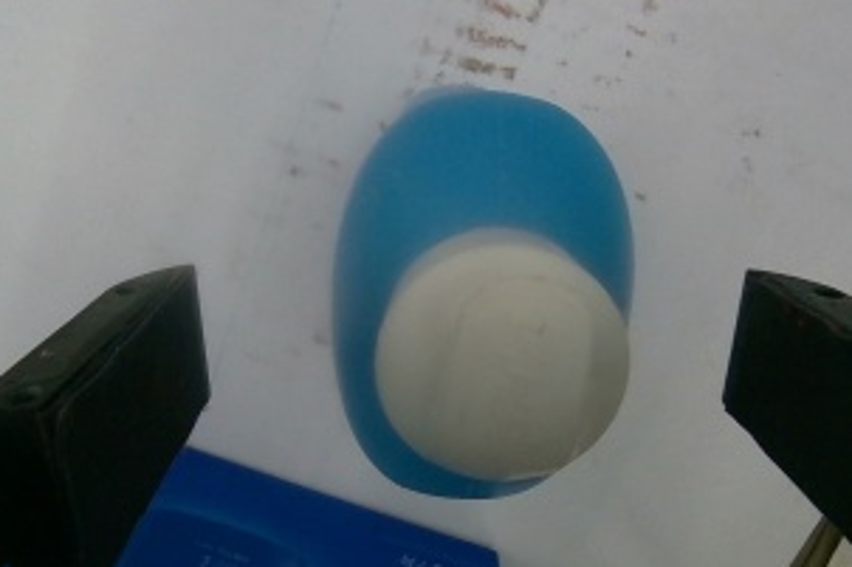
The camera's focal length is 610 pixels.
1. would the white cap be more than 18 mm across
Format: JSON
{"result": true}
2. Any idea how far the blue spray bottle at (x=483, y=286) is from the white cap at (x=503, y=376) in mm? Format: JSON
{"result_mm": 11}
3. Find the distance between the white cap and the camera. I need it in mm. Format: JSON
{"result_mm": 72}
